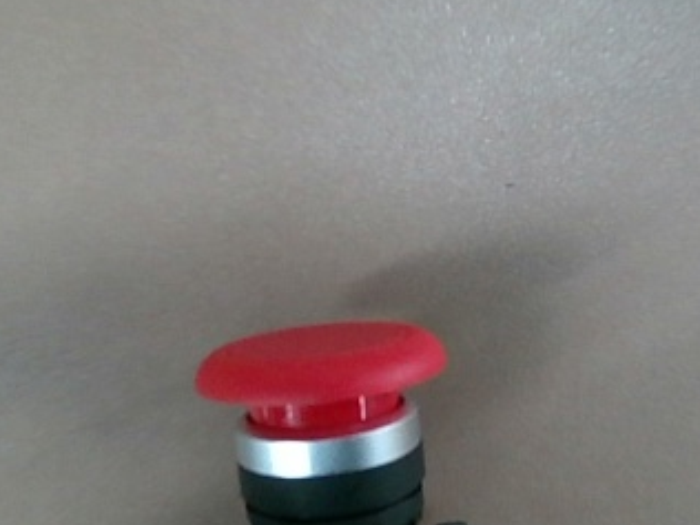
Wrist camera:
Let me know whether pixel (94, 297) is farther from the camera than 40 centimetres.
No
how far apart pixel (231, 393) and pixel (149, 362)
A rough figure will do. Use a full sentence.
Taking depth into account, pixel (231, 393) and pixel (149, 362) are 5 centimetres apart.
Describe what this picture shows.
A red mushroom-head push button with a silver collar and a dark base stands in front of a plain greyish-beige surface.
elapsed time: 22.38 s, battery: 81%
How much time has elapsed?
22.38 s
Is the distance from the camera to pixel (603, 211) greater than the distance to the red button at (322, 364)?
Yes
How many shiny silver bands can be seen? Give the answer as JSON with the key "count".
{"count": 1}
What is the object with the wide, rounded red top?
It is a mushroom-style push button.
